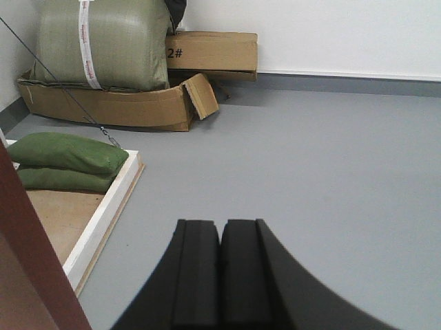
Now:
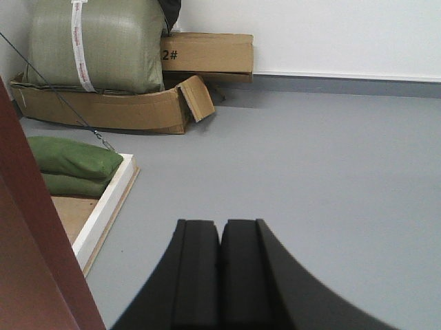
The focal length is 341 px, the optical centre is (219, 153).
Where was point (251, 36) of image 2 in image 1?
[256, 34]
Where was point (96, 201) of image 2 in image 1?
[102, 196]
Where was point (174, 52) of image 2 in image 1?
[179, 50]
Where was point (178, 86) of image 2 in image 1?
[183, 84]
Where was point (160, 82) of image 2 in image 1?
[165, 80]
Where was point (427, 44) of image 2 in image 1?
[431, 43]
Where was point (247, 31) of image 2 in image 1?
[251, 30]
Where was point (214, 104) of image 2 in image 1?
[218, 102]
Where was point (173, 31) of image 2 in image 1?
[178, 29]
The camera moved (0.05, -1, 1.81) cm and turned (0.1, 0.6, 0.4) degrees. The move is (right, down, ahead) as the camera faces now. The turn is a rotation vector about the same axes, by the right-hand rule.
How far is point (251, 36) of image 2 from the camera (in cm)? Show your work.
In image 1: (256, 34)
Lens distortion: small
With the camera's turn undone = (256, 34) rotated by (-0.1, -0.6, -0.4) degrees = (252, 35)
Parallax in x = 252 - 251 = 1 px, too small to triangulate
Depth ~ 192.3 cm
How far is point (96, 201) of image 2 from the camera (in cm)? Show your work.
In image 1: (102, 196)
Lens distortion: small
With the camera's turn undone = (102, 196) rotated by (-0.1, -0.6, -0.4) degrees = (98, 198)
Parallax in y = 198 - 201 = -3 px, too small to triangulate
Depth ~ 139.4 cm
